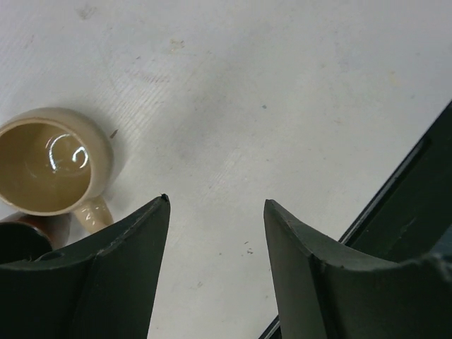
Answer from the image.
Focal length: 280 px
Q1. Splitting the image down the middle, would the left piece hold less or more of the dark mug @ (29, 236) than the right piece?
A1. More.

Q2. Trimming the picture strip by strip from its top, does the dark mug @ (29, 236) survive longer than the tan mug @ (57, 155)?
A2. Yes.

Q3. When the dark mug @ (29, 236) is dragged toward the photo's centre, which side of it trails, left or right?
A3. Left.

